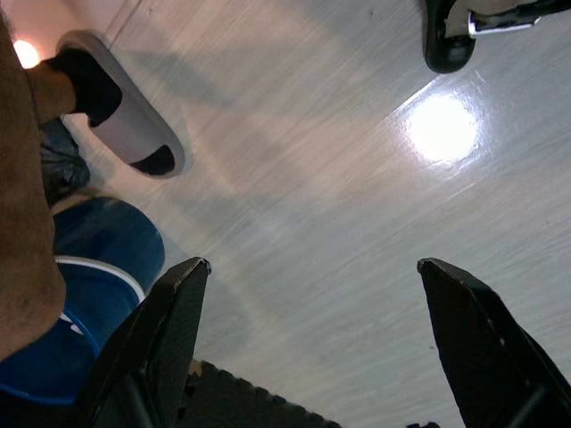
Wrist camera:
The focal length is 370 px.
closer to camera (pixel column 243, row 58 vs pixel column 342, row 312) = Pixel column 243, row 58
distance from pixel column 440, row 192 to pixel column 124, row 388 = 59.3 cm
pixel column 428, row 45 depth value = 47.4 cm
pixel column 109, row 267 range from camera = 54.8 cm
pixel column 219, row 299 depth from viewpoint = 75.0 cm
